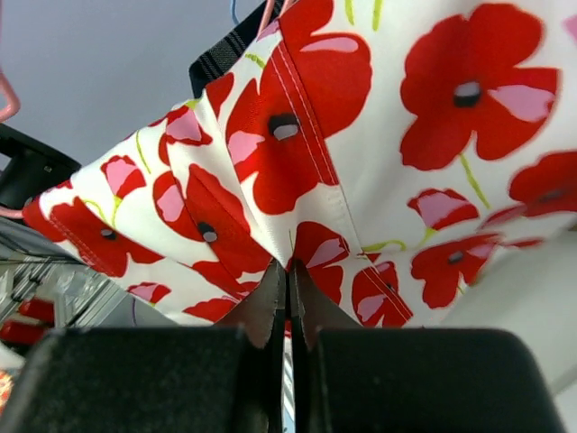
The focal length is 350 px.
Question: Give me the depth of the spot at (464,181). [cm] Number only.
Answer: 15.1

Question: Please compare the spot at (501,214) and the spot at (547,368) and say which is nearer to the camera.
Answer: spot at (501,214)

Question: Please determine whether the skirt at (407,135) is closer to the camera than the spot at (98,207). Return a boolean.
Answer: True

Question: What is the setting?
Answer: It looks like a cluttered indoor space with a plain grey surface in the background.

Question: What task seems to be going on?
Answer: Handling a piece of fabric

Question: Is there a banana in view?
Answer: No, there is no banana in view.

Question: How distant is the spot at (501,214) from the skirt at (407,135), in cm? Number only.
Answer: 6.6

